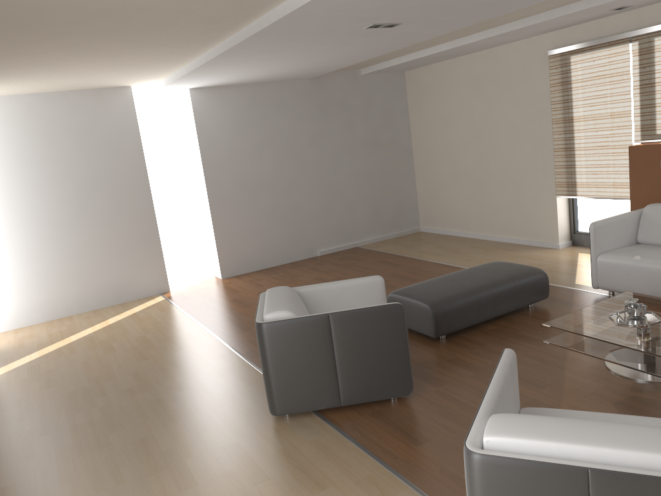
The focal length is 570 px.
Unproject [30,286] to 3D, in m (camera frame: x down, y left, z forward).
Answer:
(0.44, 3.47, 6.62)

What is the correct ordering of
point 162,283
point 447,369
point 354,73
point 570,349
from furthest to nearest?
point 354,73 > point 162,283 > point 447,369 > point 570,349

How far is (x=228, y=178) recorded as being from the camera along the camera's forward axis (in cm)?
763

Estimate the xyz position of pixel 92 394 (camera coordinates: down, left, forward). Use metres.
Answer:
(1.12, 1.83, 4.40)

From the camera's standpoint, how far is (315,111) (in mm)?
8160

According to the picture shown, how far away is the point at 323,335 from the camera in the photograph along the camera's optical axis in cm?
346

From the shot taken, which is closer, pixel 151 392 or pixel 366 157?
pixel 151 392

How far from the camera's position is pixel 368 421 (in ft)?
11.3

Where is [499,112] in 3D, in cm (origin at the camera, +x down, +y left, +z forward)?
(-173, -216, 734)

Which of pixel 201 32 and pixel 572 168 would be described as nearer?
pixel 201 32

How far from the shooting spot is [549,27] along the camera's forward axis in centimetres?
606

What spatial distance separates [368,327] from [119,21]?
2.53 meters

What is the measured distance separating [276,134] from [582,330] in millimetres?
5322

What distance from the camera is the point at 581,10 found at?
5200 mm

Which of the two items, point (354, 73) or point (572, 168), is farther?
point (354, 73)

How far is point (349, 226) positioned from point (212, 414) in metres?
5.16

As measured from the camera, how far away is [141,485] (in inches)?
121

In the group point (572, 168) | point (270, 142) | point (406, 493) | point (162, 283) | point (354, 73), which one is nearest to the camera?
point (406, 493)

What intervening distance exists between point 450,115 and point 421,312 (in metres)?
4.44

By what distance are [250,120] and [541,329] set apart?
15.8 ft

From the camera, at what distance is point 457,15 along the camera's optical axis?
4.65 metres

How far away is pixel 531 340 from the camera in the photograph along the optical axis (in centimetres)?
432

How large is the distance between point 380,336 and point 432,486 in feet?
3.20
